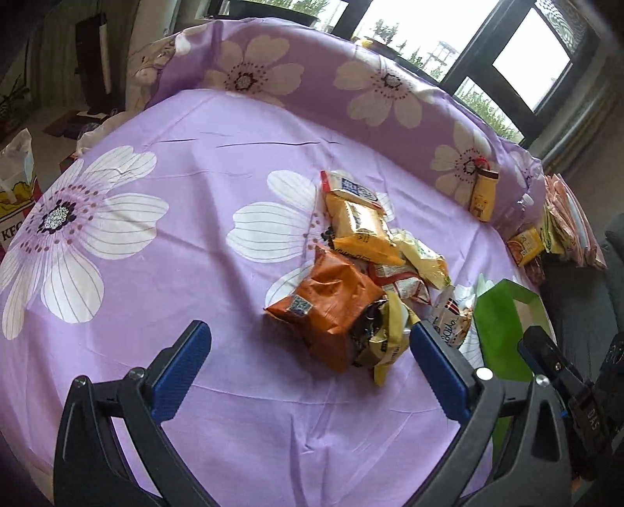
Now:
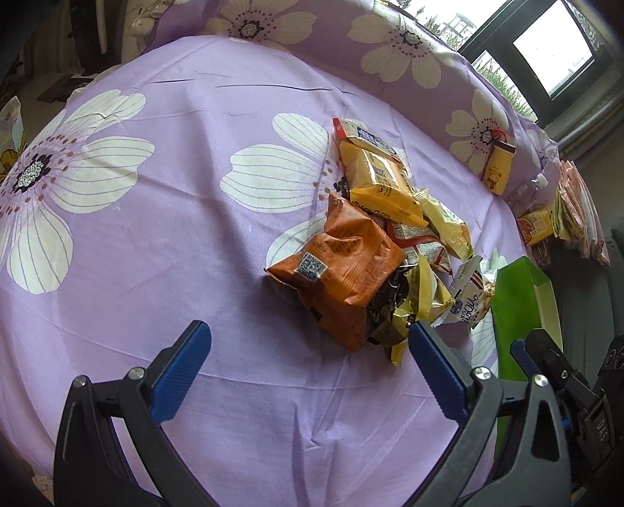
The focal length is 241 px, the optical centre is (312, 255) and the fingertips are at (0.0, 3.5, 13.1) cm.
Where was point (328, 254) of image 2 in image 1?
[313, 295]
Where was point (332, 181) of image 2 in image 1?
[319, 232]
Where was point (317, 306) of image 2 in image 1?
[307, 336]
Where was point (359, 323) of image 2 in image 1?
[341, 349]
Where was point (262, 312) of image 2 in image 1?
[263, 342]
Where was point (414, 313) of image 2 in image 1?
[387, 339]
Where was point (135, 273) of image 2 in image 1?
[158, 310]
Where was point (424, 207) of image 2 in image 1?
[401, 248]
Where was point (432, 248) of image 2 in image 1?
[409, 283]
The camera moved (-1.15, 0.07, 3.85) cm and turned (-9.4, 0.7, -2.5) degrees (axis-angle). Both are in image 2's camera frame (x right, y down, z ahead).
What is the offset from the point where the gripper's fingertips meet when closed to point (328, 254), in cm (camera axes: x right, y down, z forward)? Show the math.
Same point in image 1: (313, 295)
Lens distortion: small
Corrected for the turn = (313, 295) rotated by (9.4, -0.7, 2.5) degrees = (309, 255)
Shift in x = 309 - 328 = -19 px
Pixels from centre = 309 - 312 = -3 px
Depth = (focal length * move right - pixels from centre * move ahead) / shift = (241 * (-1.15) - (-3) * 3.85) / (-19) = (-277.15 - (-11.55)) / (-19) = -265.6 / (-19) = 14.0 cm
Right of the camera = (x - centre x) * depth / focal length = (328 - 312) * 14.0 / 241 = 0.9 cm
Down from the camera = (y - centre y) * depth / focal length = (254 - 255) * 14.0 / 241 = -0.1 cm
From the fingertips = (right, down, depth) - fingertips = (0.9, -0.1, 14.0) - (0.0, 3.5, 13.1) = (0.9, -3.6, 0.9) cm
Between the fingers? no
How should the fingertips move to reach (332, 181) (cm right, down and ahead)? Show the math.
Same point in image 1: (319, 232)
Lens distortion: small
Corrected for the turn = (319, 232) rotated by (9.4, -0.7, 2.5) degrees = (318, 191)
Shift in x = 318 - 332 = -14 px
Pixels from centre = 318 - 312 = 6 px
Depth = (focal length * move right - pixels from centre * move ahead) / shift = (241 * (-1.15) - 6 * 3.85) / (-14) = (-277.15 - 23.1) / (-14) = -300.25 / (-14) = 21.4 cm
Right of the camera: about 1.8 cm
Down from the camera: about -6.8 cm
From the fingertips = (right, down, depth) - fingertips = (1.8, -6.8, 21.4) - (0.0, 3.5, 13.1) = (1.8, -10.3, 8.3) cm
Between the fingers? no
